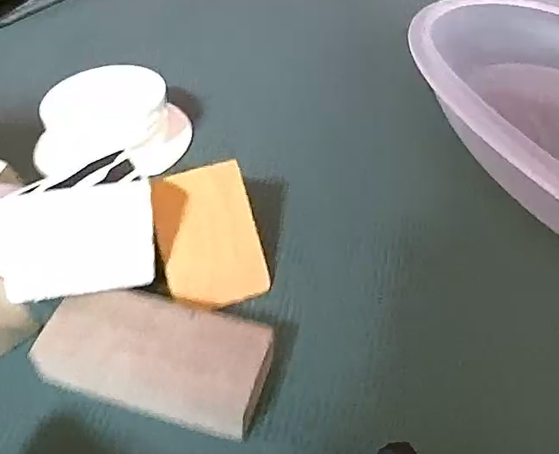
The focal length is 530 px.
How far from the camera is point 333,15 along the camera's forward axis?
317 mm

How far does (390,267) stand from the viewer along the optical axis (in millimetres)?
168

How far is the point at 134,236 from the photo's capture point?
13.6 centimetres

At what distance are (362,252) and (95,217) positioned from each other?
8.6 centimetres

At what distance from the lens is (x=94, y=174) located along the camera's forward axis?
137 mm

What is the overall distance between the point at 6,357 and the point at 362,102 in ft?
0.60

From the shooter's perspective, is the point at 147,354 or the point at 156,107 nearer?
the point at 147,354

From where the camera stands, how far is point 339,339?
0.15 m

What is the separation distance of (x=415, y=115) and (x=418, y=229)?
0.08 metres

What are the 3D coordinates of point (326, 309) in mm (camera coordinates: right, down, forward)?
(14, 24, 155)

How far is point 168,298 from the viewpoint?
15.1 centimetres

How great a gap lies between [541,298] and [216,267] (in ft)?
0.36

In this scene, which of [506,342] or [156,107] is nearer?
[506,342]

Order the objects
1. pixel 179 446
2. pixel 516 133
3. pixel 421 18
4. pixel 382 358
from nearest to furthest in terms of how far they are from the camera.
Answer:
1. pixel 179 446
2. pixel 382 358
3. pixel 516 133
4. pixel 421 18

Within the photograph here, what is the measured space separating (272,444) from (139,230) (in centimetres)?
6.5

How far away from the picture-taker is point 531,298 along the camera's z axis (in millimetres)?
163

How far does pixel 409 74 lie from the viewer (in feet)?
0.87

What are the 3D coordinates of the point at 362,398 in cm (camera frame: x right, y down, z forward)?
(2.3, 4.4, 13.5)

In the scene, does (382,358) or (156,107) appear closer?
(382,358)

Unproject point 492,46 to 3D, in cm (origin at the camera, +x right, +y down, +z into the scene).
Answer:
(12.3, -10.3, 27.0)

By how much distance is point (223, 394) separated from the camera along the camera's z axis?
0.393ft

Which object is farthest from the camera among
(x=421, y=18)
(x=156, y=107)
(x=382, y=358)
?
(x=421, y=18)

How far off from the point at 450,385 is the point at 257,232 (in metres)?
0.08
